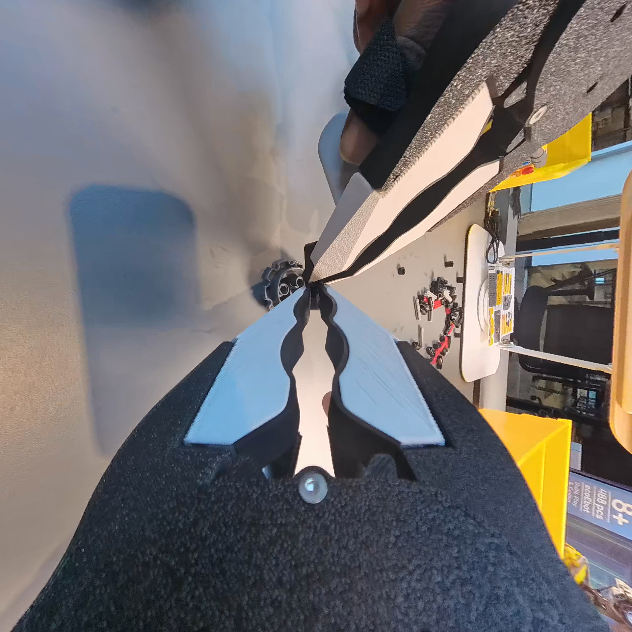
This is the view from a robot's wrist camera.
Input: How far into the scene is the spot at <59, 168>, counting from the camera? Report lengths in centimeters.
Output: About 10.6 cm.
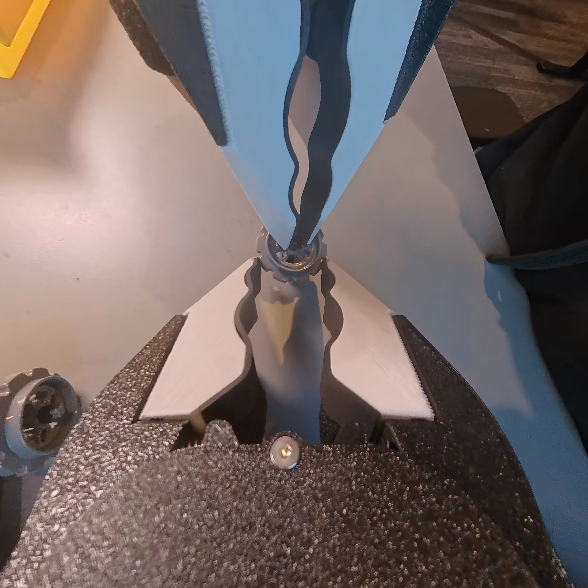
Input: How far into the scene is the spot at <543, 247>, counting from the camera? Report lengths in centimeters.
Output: About 18.6 cm.
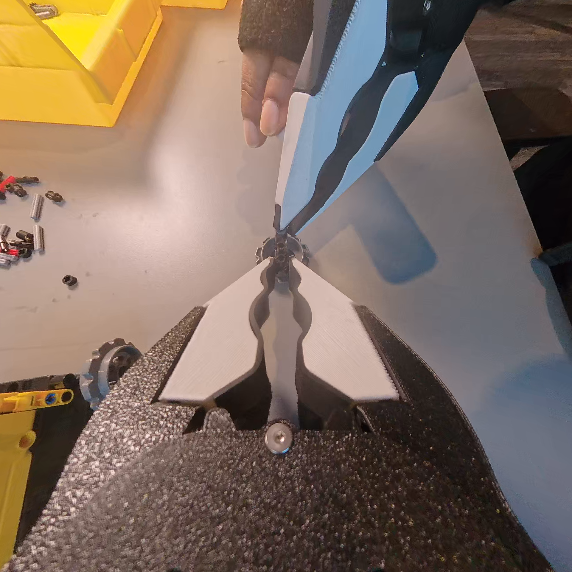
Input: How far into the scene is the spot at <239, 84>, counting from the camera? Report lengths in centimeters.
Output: About 25.6 cm.
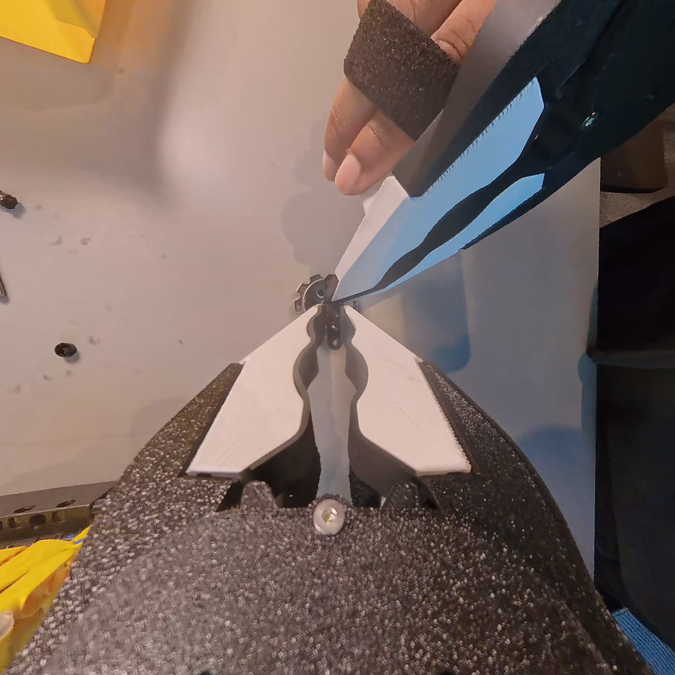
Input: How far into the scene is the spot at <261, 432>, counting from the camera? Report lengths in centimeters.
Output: About 7.2 cm.
